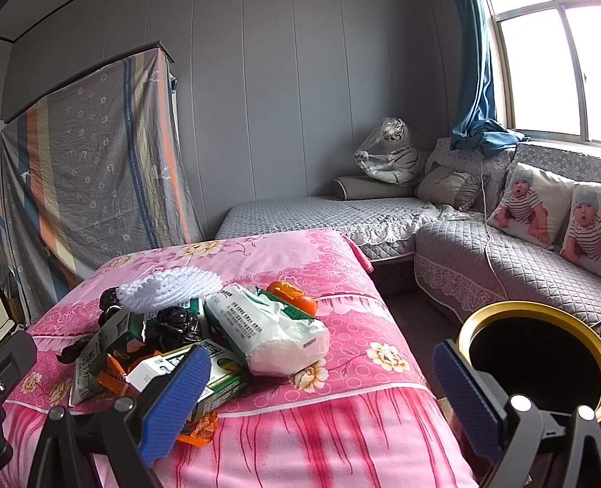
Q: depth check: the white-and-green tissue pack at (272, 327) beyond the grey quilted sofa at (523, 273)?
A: No.
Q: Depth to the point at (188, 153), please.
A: The distance from the camera to the point at (188, 153) is 187 cm.
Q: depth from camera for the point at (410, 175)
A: From the lens, the point at (410, 175) is about 193 cm away.
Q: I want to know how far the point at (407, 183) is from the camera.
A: The point at (407, 183) appears at a camera distance of 191 cm.
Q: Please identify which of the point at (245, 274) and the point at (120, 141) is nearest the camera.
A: Of the point at (120, 141) and the point at (245, 274), the one nearer the lens is the point at (245, 274).
